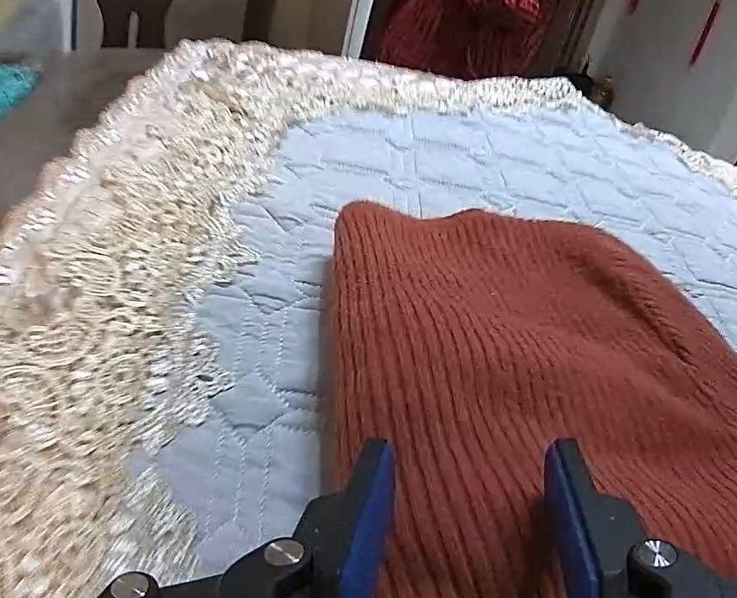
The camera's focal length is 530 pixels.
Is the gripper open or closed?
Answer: The gripper is open.
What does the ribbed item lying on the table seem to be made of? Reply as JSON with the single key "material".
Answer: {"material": "knitted fabric"}
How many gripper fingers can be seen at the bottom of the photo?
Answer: Two gripper fingers can be seen.
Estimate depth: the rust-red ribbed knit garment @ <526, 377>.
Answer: Along the camera's viewing axis, the rust-red ribbed knit garment @ <526, 377> is 14.2 centimeters out.
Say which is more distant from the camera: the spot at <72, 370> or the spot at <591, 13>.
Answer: As for the spot at <72, 370> and the spot at <591, 13>, the farther away is the spot at <591, 13>.
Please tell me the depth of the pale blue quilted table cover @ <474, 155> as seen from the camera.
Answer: Seen from the camera, the pale blue quilted table cover @ <474, 155> lies at a depth of 36.2 centimeters.
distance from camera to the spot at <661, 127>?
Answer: The spot at <661, 127> is at a depth of 235.6 centimeters.
